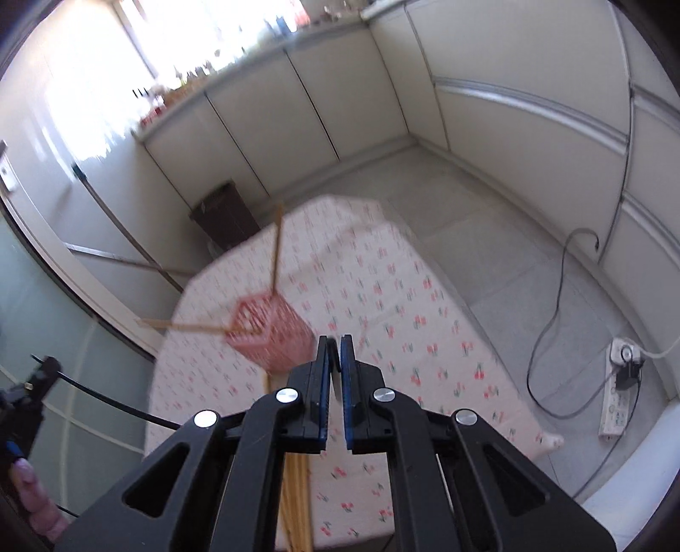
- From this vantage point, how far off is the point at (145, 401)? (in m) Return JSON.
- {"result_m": 0.460}
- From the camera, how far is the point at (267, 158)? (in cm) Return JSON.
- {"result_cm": 114.0}
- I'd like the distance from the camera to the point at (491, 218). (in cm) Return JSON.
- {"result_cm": 72.5}
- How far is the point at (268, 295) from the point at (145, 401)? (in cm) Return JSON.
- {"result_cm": 48.2}
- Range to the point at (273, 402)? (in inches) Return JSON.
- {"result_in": 2.8}
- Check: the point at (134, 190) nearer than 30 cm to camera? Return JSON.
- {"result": false}
